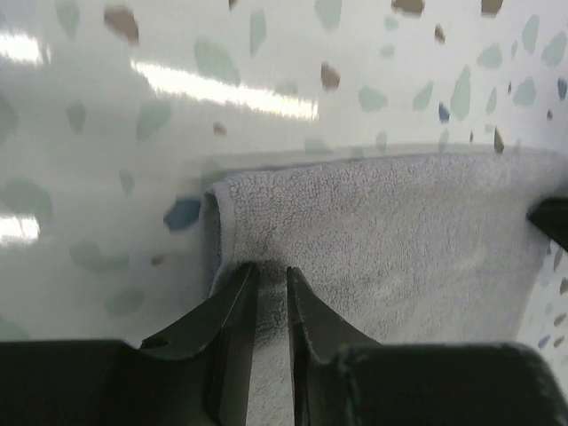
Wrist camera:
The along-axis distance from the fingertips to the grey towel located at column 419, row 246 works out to 33 mm.
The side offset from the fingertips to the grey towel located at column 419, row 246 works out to 80 mm right.
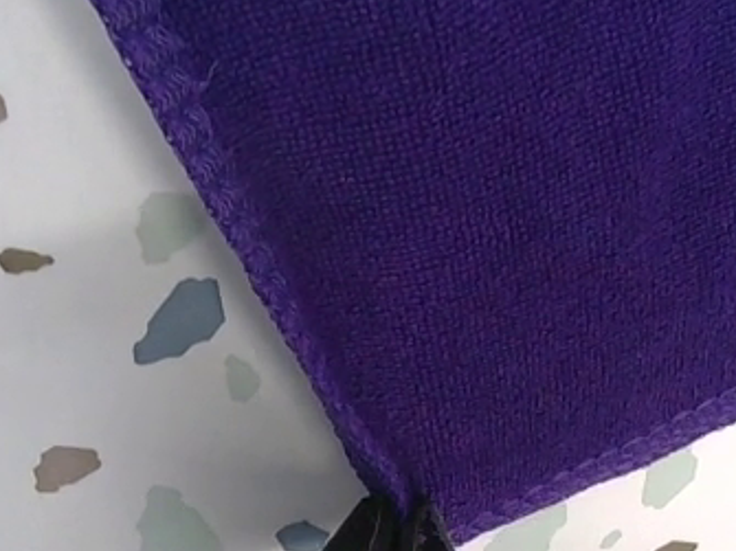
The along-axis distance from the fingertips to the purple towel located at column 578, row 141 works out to 30 mm.
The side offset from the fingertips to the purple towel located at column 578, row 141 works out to 28 mm right.
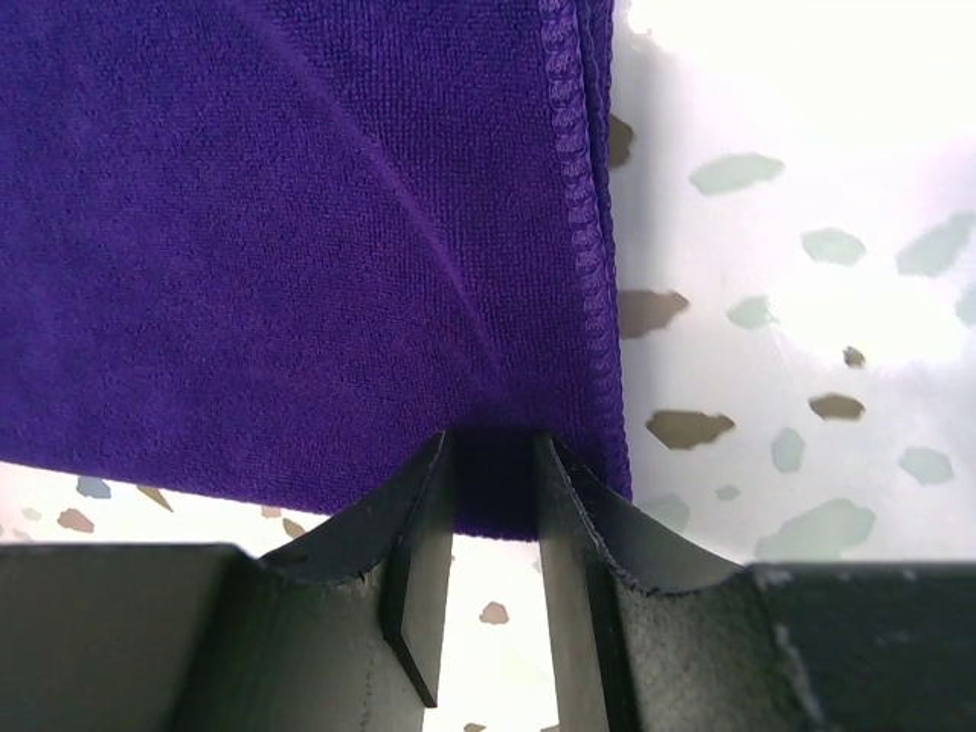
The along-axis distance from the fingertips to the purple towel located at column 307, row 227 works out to 39 mm.
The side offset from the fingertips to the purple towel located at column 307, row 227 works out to 46 mm left.
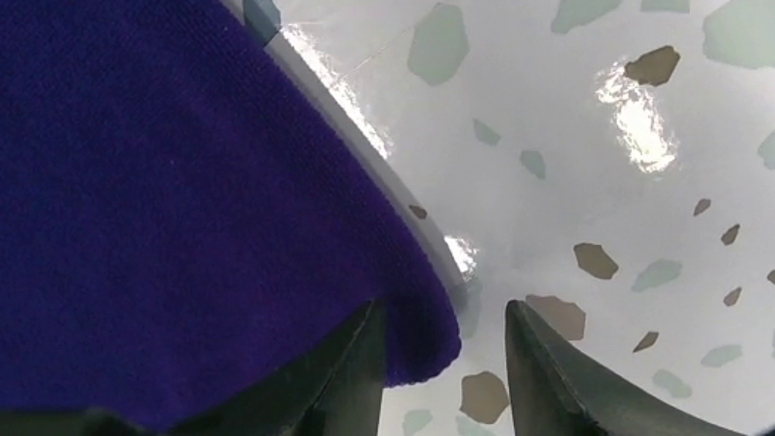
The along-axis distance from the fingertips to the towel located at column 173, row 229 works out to 22 mm.
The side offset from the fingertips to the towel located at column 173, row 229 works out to 73 mm left.
